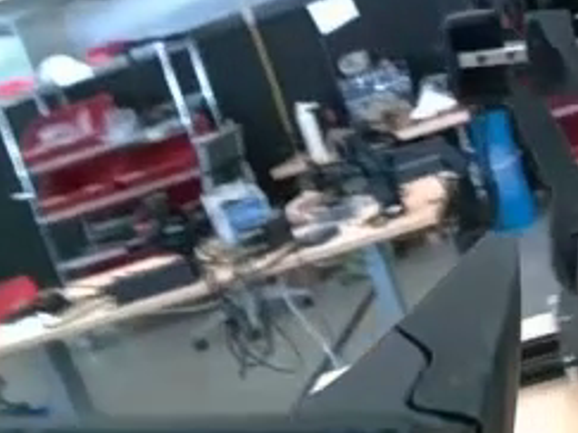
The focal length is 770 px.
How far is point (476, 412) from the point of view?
2.42 inches

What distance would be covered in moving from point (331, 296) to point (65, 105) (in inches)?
88.12

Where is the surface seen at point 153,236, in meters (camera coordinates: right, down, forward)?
(-0.403, 0.056, 2.606)

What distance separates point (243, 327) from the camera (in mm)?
4402

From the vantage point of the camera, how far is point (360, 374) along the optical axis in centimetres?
6.9

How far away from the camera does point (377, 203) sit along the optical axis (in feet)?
7.82

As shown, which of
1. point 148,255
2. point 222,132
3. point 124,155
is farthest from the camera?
point 124,155

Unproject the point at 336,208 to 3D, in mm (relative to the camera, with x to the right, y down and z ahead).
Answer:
(159, -28, 2525)

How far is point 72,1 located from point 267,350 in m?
2.82

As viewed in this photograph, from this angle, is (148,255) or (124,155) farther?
(124,155)

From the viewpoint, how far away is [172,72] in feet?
17.23

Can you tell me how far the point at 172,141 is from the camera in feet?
17.11

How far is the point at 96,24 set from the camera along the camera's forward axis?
5423 mm

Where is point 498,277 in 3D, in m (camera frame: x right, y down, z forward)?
(0.024, 0.007, 0.087)

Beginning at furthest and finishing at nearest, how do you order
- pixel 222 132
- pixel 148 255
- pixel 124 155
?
1. pixel 124 155
2. pixel 222 132
3. pixel 148 255

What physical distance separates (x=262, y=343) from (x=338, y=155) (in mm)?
1947

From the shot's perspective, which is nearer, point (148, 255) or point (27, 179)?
point (148, 255)

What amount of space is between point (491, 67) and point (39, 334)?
2.29 meters

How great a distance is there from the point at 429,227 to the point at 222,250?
718 mm

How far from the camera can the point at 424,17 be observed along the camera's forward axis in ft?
15.56

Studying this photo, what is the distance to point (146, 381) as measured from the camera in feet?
14.58

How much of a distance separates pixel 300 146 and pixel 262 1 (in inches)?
38.63
